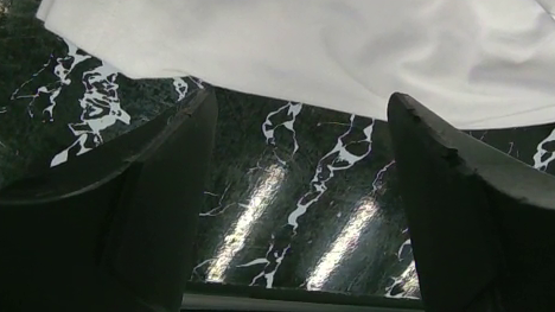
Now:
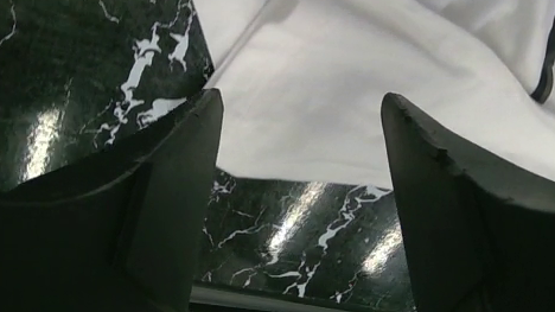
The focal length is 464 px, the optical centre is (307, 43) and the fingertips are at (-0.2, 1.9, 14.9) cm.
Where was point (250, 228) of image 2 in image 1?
[214, 209]
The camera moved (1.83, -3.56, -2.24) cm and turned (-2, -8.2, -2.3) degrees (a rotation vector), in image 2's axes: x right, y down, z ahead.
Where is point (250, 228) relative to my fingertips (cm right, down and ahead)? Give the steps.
Match in image 1: (214, 209)
Lens distortion: small
Without the rotation = (214, 209) rotated by (2, 8.2, 2.3) degrees = (276, 186)
Parallax in y = 186 - 228 = -42 px
Pixels from centre = 186 - 43 = 143 px
Depth = (focal length × move down - pixels from centre × move ahead) / parallax = (464 × (-3.56) - 143 × (-2.24)) / (-42) = (-1651.84 - (-320.32)) / (-42) = -1331.52 / (-42) = 31.7 cm
Right of the camera = (x - centre x) × depth / focal length = (250 - 307) × 31.7 / 464 = -3.9 cm
Down from the camera = (y - centre y) × depth / focal length = (228 - 43) × 31.7 / 464 = 12.6 cm
From the fingertips = (right, down, depth) - fingertips = (-3.9, 12.6, 31.7) - (-0.2, 1.9, 14.9) = (-3.7, 10.7, 16.8) cm
If I closed now, would that point be between the fingertips? no
